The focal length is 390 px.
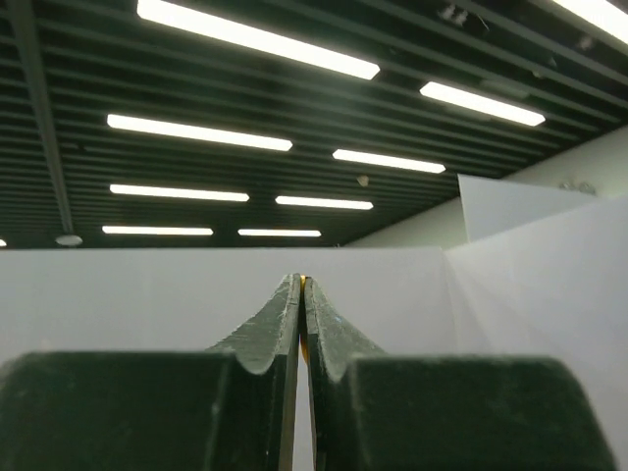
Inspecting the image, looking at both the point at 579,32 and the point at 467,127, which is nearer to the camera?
the point at 579,32

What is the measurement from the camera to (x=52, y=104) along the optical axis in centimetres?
195.2

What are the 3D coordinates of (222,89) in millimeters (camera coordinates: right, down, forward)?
(-460, -818, 2101)

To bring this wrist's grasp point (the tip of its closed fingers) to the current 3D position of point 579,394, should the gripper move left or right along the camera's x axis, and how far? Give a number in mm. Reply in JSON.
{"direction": "right", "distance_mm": 24}

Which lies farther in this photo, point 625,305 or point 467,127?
point 467,127

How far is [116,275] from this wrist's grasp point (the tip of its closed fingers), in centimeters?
67.2

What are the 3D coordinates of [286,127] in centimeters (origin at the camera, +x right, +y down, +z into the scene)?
(-13.3, -73.8, 253.7)

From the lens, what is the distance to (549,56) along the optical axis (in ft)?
7.731

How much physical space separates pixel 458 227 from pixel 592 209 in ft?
11.727

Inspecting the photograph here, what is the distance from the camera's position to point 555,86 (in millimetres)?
2648

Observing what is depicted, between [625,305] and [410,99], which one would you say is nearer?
[625,305]

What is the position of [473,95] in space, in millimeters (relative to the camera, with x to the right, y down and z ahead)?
(1097, -941, 2506)

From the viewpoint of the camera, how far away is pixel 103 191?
303.8 centimetres

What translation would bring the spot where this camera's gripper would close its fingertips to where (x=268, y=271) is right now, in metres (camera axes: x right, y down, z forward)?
(-0.084, 0.054, 0.719)

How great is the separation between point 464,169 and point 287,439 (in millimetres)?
4007

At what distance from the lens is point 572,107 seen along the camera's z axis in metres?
2.803

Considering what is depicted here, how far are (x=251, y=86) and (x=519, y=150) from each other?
103.72 inches

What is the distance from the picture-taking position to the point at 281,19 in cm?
174.9

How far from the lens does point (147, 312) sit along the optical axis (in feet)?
2.387

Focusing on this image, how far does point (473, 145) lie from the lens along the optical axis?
3.289 m

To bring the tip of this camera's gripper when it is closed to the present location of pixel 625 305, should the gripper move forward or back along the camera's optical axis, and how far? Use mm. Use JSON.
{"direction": "forward", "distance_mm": 524}

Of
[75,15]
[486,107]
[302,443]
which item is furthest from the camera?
[486,107]

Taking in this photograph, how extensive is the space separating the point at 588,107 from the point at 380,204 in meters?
2.032

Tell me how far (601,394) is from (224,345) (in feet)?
2.944

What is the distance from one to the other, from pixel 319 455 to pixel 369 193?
156.83 inches

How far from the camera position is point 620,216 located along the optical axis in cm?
67.8

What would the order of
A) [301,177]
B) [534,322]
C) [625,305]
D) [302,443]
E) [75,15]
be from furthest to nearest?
[301,177], [75,15], [534,322], [625,305], [302,443]
